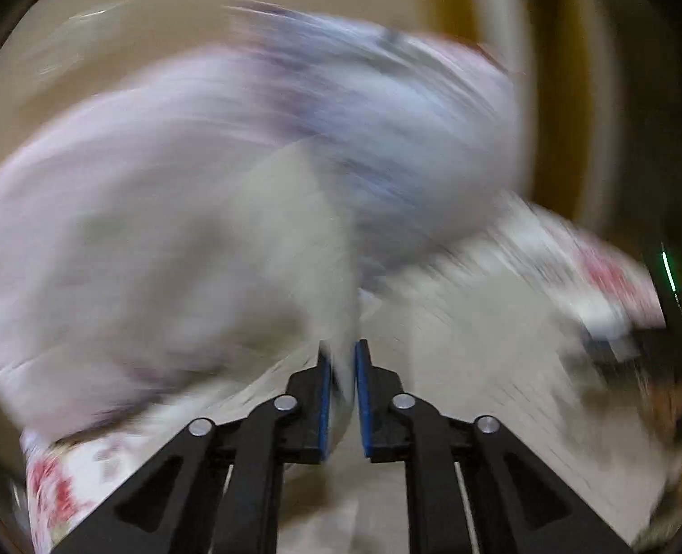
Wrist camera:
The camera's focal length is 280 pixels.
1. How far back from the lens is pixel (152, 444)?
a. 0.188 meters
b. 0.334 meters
a. 0.188 meters
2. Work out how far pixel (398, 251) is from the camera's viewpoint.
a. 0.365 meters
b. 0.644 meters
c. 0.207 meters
a. 0.365 meters
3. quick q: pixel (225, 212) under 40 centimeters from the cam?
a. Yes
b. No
a. Yes
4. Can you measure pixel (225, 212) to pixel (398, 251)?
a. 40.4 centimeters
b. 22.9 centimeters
b. 22.9 centimeters
